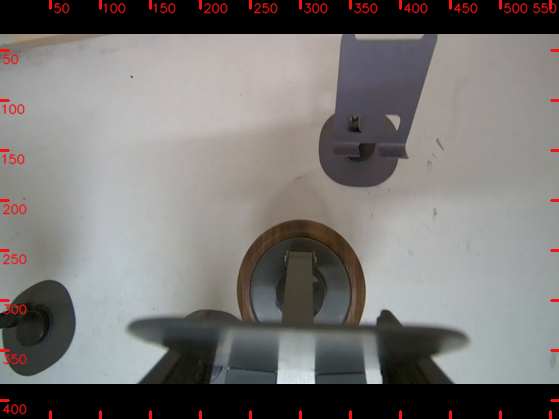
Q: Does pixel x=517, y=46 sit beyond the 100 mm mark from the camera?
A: yes
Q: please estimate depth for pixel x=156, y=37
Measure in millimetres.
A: about 293 mm
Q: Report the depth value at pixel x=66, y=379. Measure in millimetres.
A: about 246 mm
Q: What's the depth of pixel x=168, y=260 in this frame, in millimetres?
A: about 247 mm
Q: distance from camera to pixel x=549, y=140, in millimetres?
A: about 201 mm
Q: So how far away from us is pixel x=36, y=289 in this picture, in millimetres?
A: about 267 mm
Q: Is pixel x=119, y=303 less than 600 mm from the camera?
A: yes
